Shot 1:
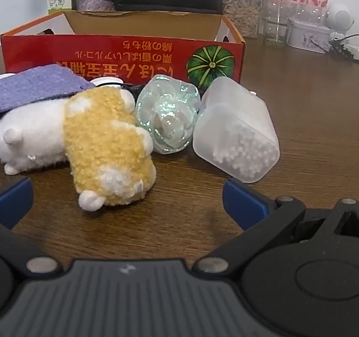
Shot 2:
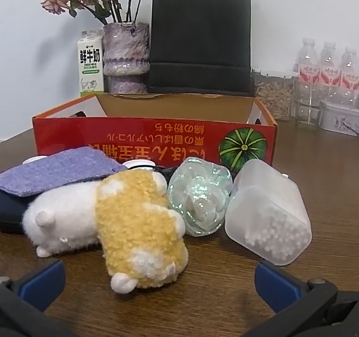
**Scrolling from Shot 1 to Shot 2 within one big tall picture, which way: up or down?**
Up

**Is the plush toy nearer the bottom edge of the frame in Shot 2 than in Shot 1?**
Yes

